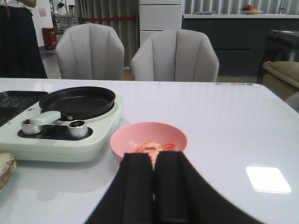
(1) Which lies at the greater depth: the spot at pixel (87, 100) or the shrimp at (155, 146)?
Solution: The spot at pixel (87, 100)
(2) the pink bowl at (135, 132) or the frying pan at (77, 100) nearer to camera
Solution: The pink bowl
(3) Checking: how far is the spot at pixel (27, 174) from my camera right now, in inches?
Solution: 15.8 inches
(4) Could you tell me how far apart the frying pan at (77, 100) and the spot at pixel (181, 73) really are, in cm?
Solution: 86.9 centimeters
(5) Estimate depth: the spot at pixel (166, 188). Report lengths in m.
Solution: 0.088 meters
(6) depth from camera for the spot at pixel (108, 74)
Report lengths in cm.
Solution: 180.4 centimeters
